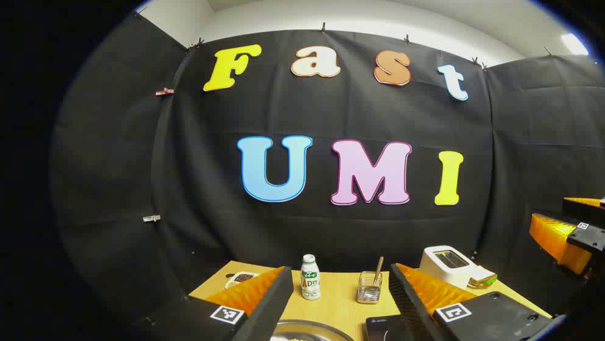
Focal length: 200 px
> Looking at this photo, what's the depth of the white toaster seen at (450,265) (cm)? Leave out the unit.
40.9
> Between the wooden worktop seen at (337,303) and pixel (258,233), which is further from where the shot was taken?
pixel (258,233)
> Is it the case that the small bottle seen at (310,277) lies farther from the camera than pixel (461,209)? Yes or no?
No.
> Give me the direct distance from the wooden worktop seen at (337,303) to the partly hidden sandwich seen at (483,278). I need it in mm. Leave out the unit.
533
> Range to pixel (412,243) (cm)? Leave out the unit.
71.2
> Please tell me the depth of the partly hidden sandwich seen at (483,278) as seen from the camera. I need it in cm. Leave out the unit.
34.4
